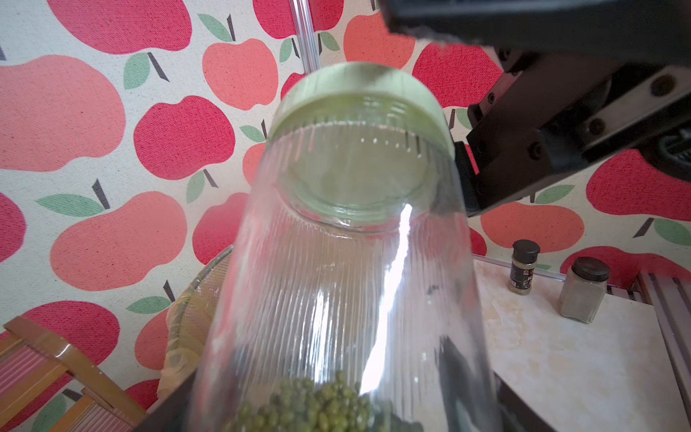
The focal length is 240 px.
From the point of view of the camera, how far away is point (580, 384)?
357 mm

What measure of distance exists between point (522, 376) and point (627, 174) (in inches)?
14.83

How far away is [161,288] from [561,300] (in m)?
0.753

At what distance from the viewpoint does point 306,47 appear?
2.142 ft

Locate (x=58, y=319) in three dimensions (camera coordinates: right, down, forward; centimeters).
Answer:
(-42.4, 15.2, 36.1)

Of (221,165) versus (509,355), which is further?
(221,165)

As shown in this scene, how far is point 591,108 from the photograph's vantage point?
0.090 meters

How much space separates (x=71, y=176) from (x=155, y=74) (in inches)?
8.11

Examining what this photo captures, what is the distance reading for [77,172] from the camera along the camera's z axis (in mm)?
364

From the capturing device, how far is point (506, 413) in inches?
2.39

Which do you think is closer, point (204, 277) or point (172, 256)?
point (204, 277)

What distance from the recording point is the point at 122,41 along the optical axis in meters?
0.391

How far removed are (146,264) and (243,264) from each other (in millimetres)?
504

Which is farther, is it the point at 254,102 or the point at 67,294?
the point at 254,102

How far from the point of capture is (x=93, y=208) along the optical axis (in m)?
0.382

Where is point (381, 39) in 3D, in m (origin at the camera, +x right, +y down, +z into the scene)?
(0.093, -0.369, 0.554)

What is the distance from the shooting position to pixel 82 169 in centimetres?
36.9
